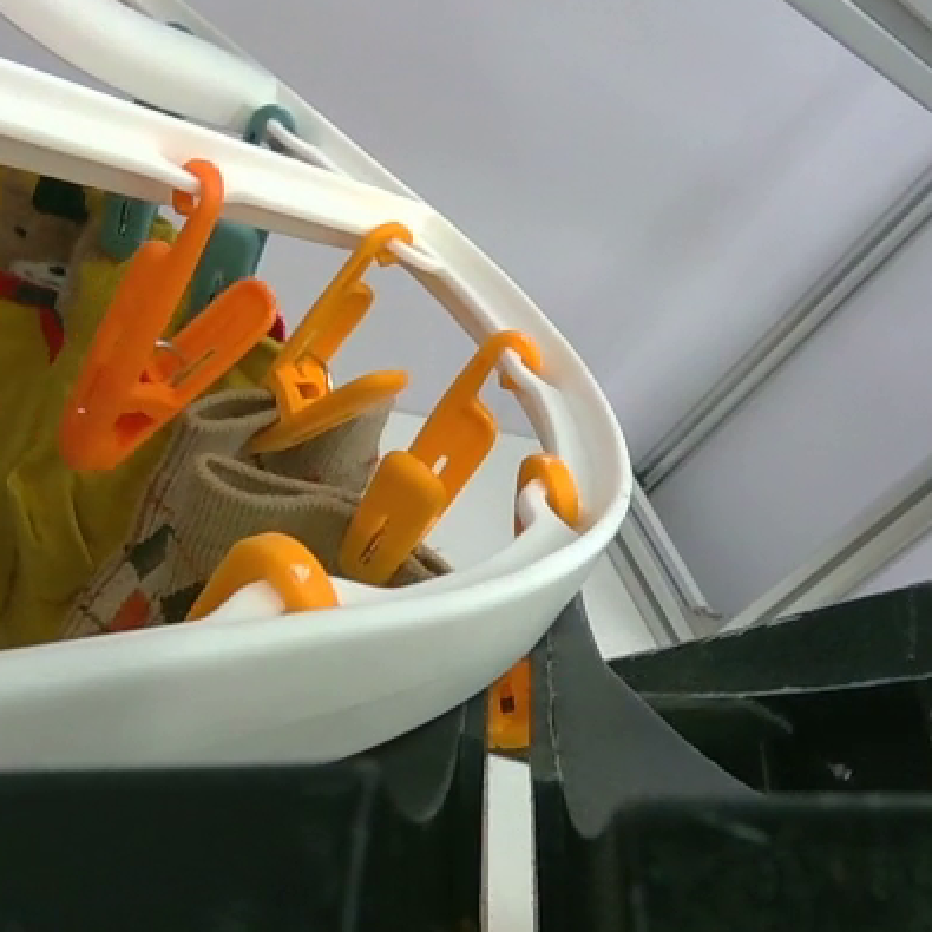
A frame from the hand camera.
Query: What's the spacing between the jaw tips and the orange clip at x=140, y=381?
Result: The gap is 93 mm.
